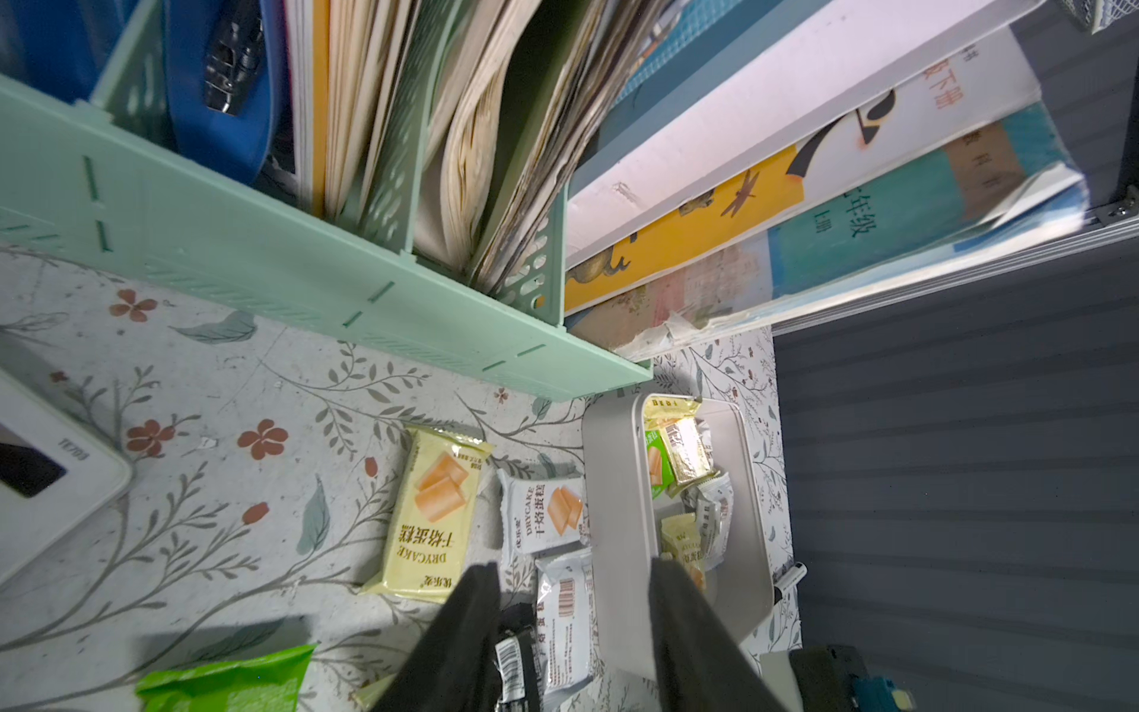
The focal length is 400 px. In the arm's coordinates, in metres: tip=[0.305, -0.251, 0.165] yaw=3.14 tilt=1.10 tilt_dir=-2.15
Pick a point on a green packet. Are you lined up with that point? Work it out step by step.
Green packet: at (243, 686)
Where the gripper would land if lowered vertically: (341, 552)
Gap right in the picture ≈ -0.030 m
Gap up in the picture ≈ -0.041 m
Picture right, in the arm's axes = (cos(yaw), sin(yaw)) = (cos(3.14), sin(3.14)) = (-1.000, 0.002)
Picture up, in the arm's axes = (-sin(yaw), cos(yaw)) = (-0.002, -1.000)
Move = gap right * picture right + gap up * picture up = -0.030 * (-1.000, 0.002) + (-0.041) * (-0.002, -1.000) = (0.030, 0.041) m
Goal = tip + move = (0.305, -0.251) + (0.030, 0.041) = (0.335, -0.210) m
Distance to move = sqrt(0.030^2 + 0.041^2) = 0.051 m
Lined up (within 0.02 m)? 0.051 >= 0.02, so no
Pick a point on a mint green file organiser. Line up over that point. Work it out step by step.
Mint green file organiser: at (104, 201)
Where the gripper would land if lowered vertically: (341, 552)
Gap right in the picture ≈ -0.104 m
Gap up in the picture ≈ 0.098 m
Picture right, in the arm's axes = (cos(yaw), sin(yaw)) = (cos(3.14), sin(3.14)) = (-1.000, 0.002)
Picture up, in the arm's axes = (-sin(yaw), cos(yaw)) = (-0.002, -1.000)
Move = gap right * picture right + gap up * picture up = -0.104 * (-1.000, 0.002) + 0.098 * (-0.002, -1.000) = (0.104, -0.098) m
Goal = tip + move = (0.305, -0.251) + (0.104, -0.098) = (0.409, -0.349) m
Distance to move = sqrt(0.104^2 + (-0.098)^2) = 0.143 m
Lined up to begin with (within 0.02 m)? 0.143 >= 0.02, so no
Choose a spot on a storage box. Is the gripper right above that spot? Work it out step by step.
Storage box: at (623, 515)
Where the gripper would land if lowered vertically: (341, 552)
Gap right in the picture ≈ 0.172 m
Gap up in the picture ≈ 0.016 m
Picture right, in the arm's axes = (cos(yaw), sin(yaw)) = (cos(3.14), sin(3.14)) = (-1.000, 0.002)
Picture up, in the arm's axes = (-sin(yaw), cos(yaw)) = (-0.002, -1.000)
Move = gap right * picture right + gap up * picture up = 0.172 * (-1.000, 0.002) + 0.016 * (-0.002, -1.000) = (-0.172, -0.016) m
Goal = tip + move = (0.305, -0.251) + (-0.172, -0.016) = (0.133, -0.267) m
Distance to move = sqrt((-0.172)^2 + (-0.016)^2) = 0.173 m
Lined up (within 0.02 m)? 0.173 >= 0.02, so no
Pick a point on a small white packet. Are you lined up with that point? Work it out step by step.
Small white packet: at (543, 505)
Where the gripper would land if lowered vertically: (341, 552)
Gap right in the picture ≈ 0.112 m
Gap up in the picture ≈ 0.022 m
Picture right, in the arm's axes = (cos(yaw), sin(yaw)) = (cos(3.14), sin(3.14)) = (-1.000, 0.002)
Picture up, in the arm's axes = (-sin(yaw), cos(yaw)) = (-0.002, -1.000)
Move = gap right * picture right + gap up * picture up = 0.112 * (-1.000, 0.002) + 0.022 * (-0.002, -1.000) = (-0.112, -0.022) m
Goal = tip + move = (0.305, -0.251) + (-0.112, -0.022) = (0.193, -0.273) m
Distance to move = sqrt((-0.112)^2 + (-0.022)^2) = 0.114 m
Lined up (within 0.02 m)? 0.114 >= 0.02, so no
